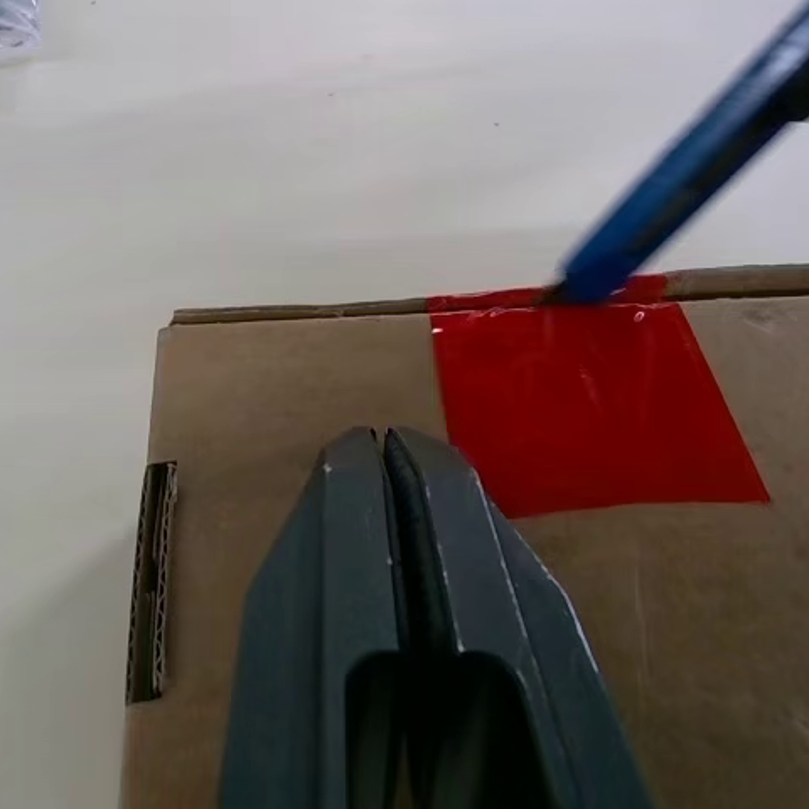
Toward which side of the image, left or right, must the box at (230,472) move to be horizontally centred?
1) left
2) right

2) right

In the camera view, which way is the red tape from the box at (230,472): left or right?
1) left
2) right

2) right

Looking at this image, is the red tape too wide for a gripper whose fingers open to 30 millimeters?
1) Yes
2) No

1) Yes

